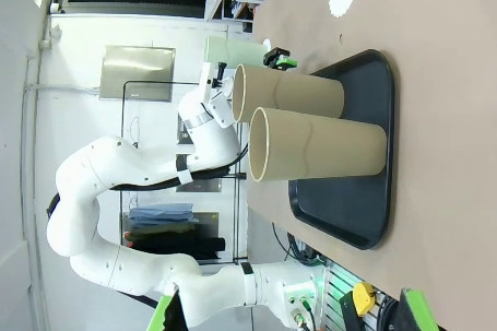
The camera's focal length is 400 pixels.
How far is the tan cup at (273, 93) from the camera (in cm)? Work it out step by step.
Actual span: about 16.7 cm
Opposite edges: (233, 93), (343, 93)
Apparent span = 343 - 233 = 110 px
Depth = focal length * actual span / apparent span = 400 * 16.7 / 110 = 60.7 cm
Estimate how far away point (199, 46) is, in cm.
432.3
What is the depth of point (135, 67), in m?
4.100
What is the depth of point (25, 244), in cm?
358.6
